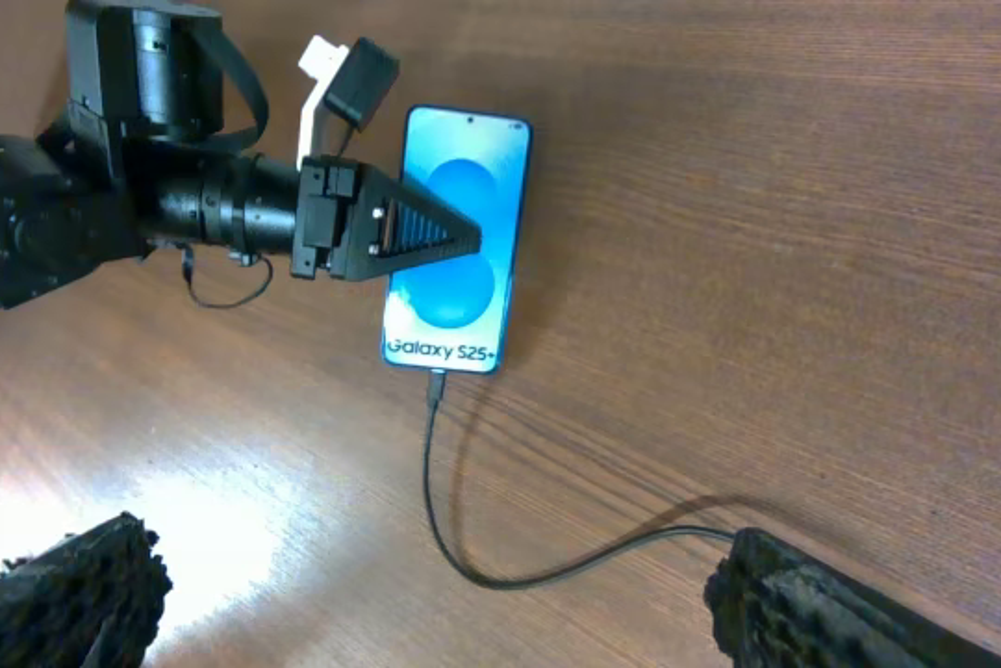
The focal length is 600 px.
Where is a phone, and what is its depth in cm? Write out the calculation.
Location: (468, 147)
Opposite edges: (439, 368), (471, 112)
Apparent size = sqrt((471 - 439)**2 + (368 - 112)**2) = 258 px
Physical size ~ 15.7 cm
Distance = focal length * physical size / apparent size = 600 * 15.7 / 258 = 36.5 cm
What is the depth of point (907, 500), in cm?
28.4
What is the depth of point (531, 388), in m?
0.389
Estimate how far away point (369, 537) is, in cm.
42.4
